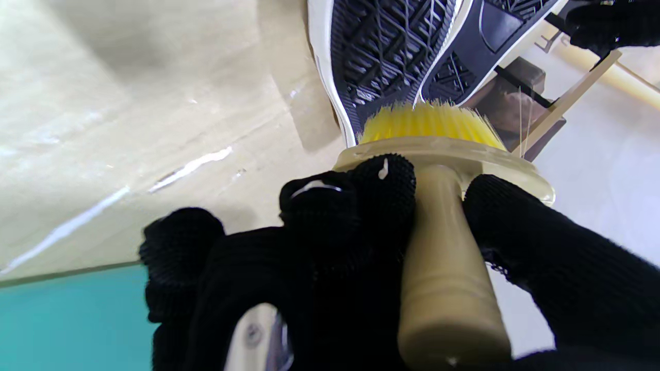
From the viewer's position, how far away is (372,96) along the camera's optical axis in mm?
189

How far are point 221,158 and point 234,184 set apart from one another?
42 millimetres

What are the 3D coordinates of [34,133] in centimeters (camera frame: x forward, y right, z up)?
(11.1, -12.2, 2.0)

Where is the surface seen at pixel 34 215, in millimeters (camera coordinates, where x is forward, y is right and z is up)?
(135, -147, -16)

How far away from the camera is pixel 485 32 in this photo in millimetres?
260

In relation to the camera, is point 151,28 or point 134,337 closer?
point 151,28

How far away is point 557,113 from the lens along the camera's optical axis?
0.381 m

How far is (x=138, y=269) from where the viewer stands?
0.217 m

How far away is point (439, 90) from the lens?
322 mm

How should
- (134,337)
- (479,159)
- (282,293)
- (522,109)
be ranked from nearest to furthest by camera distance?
(282,293)
(479,159)
(134,337)
(522,109)

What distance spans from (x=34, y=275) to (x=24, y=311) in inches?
0.84

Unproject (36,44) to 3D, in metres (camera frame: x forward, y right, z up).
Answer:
(0.093, -0.102, 0.047)

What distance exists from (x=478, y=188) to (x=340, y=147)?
0.923 feet

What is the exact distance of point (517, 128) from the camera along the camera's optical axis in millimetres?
663

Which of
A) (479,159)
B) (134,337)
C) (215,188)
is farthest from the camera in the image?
(215,188)

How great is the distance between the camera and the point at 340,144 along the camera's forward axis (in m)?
0.352

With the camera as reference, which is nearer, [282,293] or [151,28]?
[282,293]

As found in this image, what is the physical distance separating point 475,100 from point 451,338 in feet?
2.487

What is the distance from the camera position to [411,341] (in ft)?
0.178

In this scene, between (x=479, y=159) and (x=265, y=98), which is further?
(x=265, y=98)

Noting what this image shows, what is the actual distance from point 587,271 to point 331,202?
0.175 ft

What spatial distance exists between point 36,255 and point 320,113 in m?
0.215

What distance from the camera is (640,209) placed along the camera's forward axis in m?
0.577
